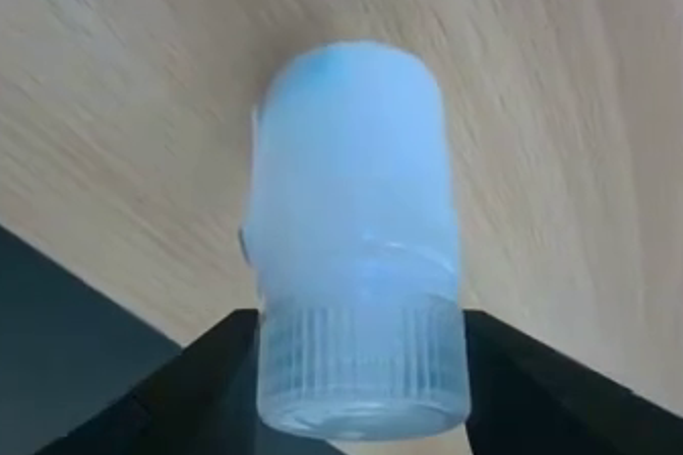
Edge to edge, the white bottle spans 3 centimetres.
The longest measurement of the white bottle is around 7 centimetres.
